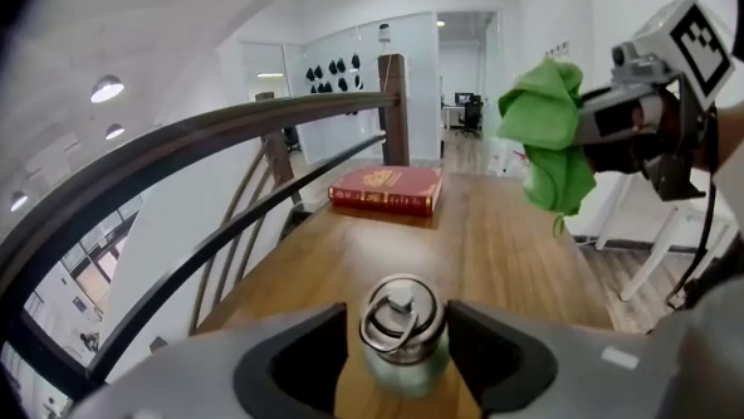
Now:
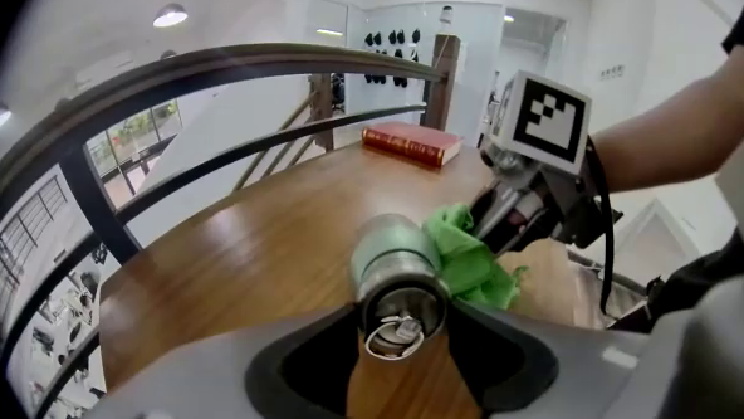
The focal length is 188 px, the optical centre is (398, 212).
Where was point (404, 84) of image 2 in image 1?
[354, 112]
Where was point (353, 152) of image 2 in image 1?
[325, 223]
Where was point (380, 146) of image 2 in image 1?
[353, 205]
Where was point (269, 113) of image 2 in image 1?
[224, 175]
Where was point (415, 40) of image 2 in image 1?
[356, 66]
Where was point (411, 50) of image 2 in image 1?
[354, 77]
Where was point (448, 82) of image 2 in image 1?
[400, 103]
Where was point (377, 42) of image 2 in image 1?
[319, 75]
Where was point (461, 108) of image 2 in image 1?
[416, 122]
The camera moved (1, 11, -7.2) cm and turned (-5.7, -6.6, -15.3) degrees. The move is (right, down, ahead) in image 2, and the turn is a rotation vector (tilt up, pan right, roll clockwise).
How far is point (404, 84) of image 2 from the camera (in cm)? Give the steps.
Match in image 1: (354, 112)
Lens distortion: too large to triangulate
Estimated depth ≈ 306.6 cm
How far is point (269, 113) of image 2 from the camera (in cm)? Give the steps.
Match in image 1: (224, 175)
Lens distortion: too large to triangulate
Estimated depth ≈ 149.5 cm
